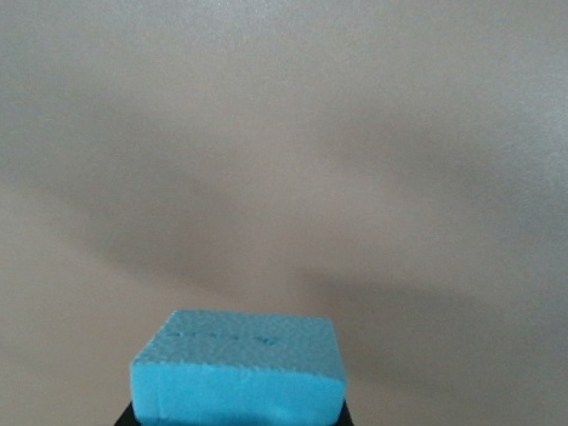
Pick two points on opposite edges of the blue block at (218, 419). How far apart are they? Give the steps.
True size: about 5.2 cm
Edge pixels: (140, 419), (335, 419)
Apparent size = 335 - 140 = 195 px
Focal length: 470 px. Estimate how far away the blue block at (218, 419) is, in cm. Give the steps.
Distance = focal length * true size / apparent size = 470 * 5.2 / 195 = 12.5 cm
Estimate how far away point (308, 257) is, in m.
0.277
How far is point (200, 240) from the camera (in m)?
0.283
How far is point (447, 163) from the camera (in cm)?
24.4
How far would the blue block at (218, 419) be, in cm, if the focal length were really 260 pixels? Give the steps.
Distance = focal length * true size / apparent size = 260 * 5.2 / 195 = 6.9 cm
